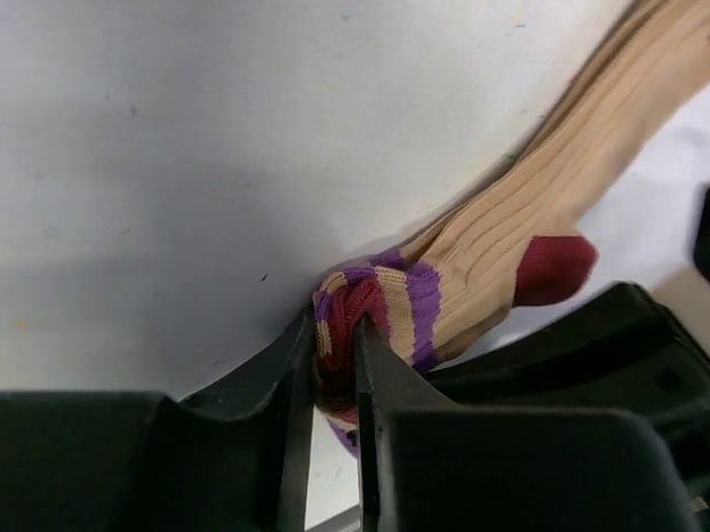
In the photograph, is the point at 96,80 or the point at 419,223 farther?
the point at 419,223

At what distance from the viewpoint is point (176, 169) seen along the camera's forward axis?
0.338 ft

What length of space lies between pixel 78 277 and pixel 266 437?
0.226 feet

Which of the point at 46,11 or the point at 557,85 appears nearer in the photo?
the point at 46,11

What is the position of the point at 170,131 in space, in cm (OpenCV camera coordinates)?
(-4.1, -3.0, 9.8)

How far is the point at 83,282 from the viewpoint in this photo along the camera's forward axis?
10.4cm

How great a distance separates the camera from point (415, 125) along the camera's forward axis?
0.138 meters

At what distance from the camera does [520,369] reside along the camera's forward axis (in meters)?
0.175

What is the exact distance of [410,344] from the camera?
0.573ft

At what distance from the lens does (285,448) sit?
78 mm

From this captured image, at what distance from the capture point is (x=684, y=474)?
0.152 m

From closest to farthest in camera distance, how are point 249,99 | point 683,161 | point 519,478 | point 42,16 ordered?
point 519,478 → point 42,16 → point 249,99 → point 683,161

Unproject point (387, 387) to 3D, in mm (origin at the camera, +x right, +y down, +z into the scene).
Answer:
(6, 23, 83)

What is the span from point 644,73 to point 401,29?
12.1 centimetres

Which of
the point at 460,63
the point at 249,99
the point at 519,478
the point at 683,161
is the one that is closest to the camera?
the point at 519,478

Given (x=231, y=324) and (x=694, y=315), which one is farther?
(x=694, y=315)

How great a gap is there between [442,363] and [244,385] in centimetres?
13.5

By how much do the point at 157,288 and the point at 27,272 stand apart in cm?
2.9

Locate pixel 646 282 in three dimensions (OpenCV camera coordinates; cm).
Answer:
(25.6, 1.4, 38.5)

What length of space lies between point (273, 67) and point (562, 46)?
0.115 metres

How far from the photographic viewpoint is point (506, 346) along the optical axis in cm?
18.6

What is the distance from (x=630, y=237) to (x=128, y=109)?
31.9 centimetres

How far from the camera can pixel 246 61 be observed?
10.0 cm
